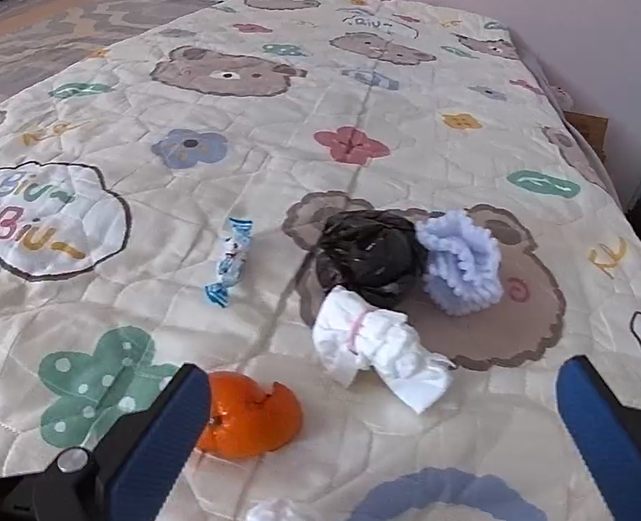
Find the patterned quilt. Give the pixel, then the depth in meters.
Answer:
(456, 127), 0.584 meters

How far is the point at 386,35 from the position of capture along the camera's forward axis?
995 mm

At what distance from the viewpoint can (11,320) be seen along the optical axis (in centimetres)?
24.5

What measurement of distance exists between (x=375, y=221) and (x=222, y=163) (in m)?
0.194

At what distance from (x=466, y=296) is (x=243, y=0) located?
1212 mm

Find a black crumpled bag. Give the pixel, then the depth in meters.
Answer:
(365, 254), 0.274 meters

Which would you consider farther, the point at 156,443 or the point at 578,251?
the point at 578,251

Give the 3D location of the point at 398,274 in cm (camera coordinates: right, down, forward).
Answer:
(4.9, 0.9, 27.8)

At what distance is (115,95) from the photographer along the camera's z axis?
0.524 metres

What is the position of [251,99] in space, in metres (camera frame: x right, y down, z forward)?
(-0.095, -0.208, 0.552)

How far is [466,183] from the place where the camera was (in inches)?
18.11

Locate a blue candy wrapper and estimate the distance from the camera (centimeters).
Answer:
(231,261), 30.0 centimeters

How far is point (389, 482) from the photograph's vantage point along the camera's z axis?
0.685 feet

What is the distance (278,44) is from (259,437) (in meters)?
0.783

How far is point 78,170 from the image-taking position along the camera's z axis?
0.376 m

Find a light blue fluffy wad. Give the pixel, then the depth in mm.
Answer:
(460, 261), 285 mm

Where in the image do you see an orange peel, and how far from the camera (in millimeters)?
[249, 421], 199 millimeters

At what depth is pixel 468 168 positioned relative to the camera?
19.29 inches

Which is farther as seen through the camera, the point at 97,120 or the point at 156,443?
the point at 97,120

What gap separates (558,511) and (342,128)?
1.499 feet

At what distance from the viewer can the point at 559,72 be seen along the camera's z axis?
1.337m
